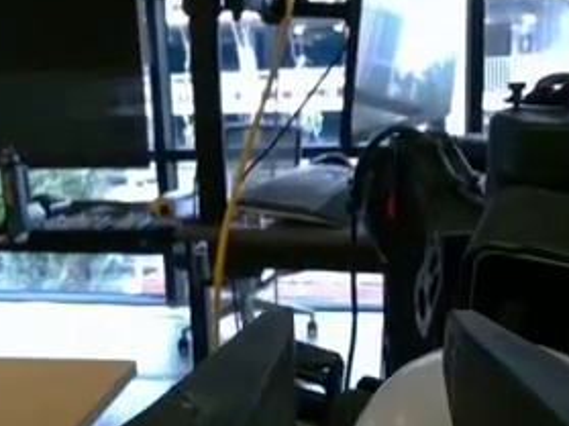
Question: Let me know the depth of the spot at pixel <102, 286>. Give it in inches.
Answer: 131.5 inches

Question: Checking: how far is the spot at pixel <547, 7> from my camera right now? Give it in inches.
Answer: 110.7 inches

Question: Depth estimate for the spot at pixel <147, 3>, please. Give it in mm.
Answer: 2861 millimeters

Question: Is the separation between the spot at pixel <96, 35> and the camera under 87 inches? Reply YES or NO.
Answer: NO

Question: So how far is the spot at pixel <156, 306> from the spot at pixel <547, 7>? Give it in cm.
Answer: 226.7 centimeters

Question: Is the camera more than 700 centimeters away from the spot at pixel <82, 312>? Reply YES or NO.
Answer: NO

